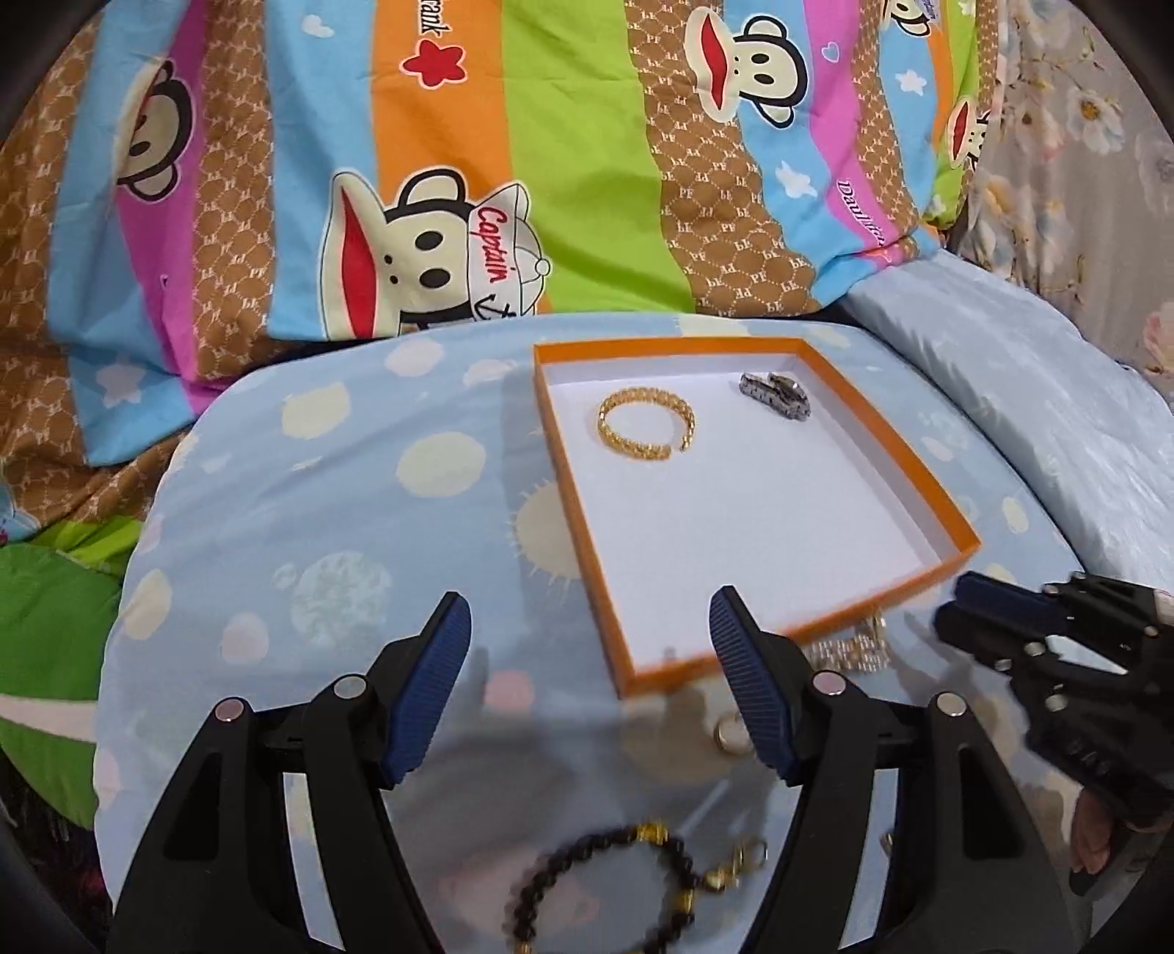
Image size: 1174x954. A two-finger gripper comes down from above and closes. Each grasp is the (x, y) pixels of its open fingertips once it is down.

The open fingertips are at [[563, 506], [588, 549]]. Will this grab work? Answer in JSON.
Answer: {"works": false, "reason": "too_narrow"}

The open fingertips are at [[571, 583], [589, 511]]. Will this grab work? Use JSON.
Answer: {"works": false, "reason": "finger_hits_object"}

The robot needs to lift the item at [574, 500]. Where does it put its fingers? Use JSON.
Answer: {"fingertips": [[550, 537], [603, 529]]}

